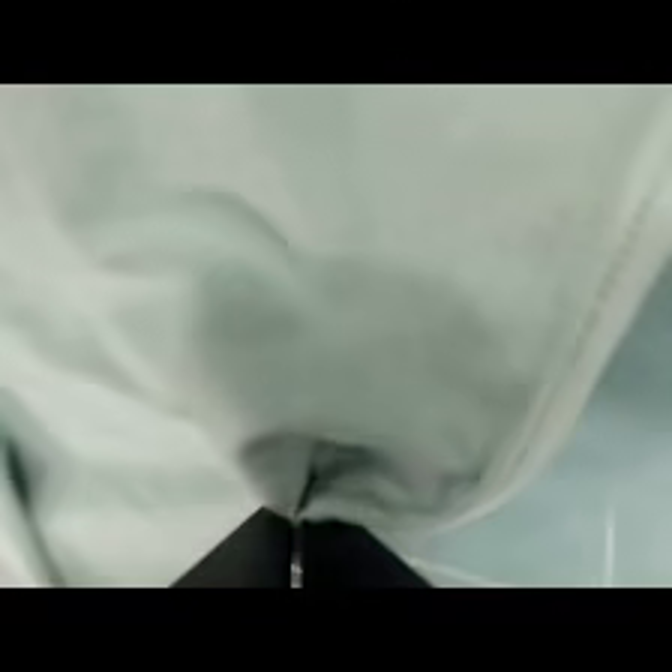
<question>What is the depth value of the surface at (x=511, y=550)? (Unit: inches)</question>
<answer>6.6</answer>
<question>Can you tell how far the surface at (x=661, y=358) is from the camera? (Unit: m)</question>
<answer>0.122</answer>
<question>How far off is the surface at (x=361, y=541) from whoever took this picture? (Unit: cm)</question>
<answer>15.4</answer>
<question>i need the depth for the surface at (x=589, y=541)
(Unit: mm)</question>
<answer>155</answer>
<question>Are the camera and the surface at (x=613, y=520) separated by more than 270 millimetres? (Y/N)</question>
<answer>N</answer>
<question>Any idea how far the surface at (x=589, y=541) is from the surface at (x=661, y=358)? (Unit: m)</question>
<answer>0.052</answer>
